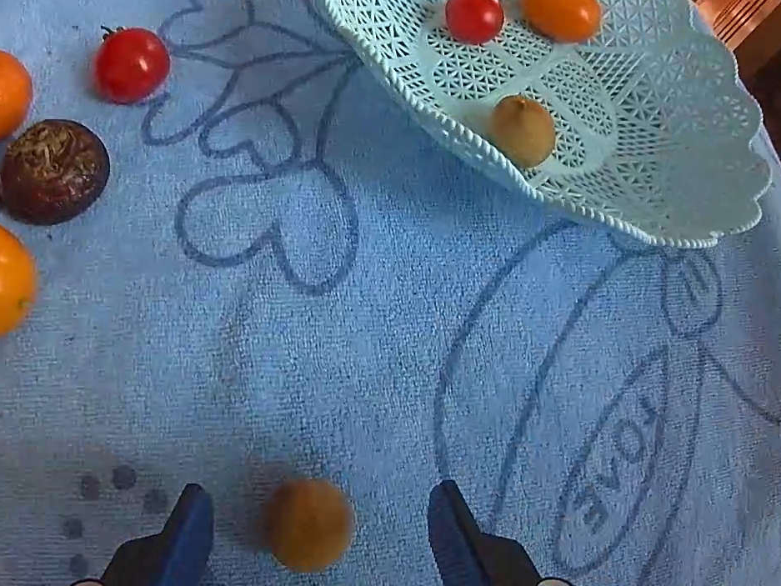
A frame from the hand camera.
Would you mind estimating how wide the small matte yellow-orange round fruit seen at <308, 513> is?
2.4 cm.
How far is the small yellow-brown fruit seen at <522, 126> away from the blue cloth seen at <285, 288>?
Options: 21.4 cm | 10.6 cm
10.6 cm
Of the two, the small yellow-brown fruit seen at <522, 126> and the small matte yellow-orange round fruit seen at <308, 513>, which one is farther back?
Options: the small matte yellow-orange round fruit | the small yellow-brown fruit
the small yellow-brown fruit
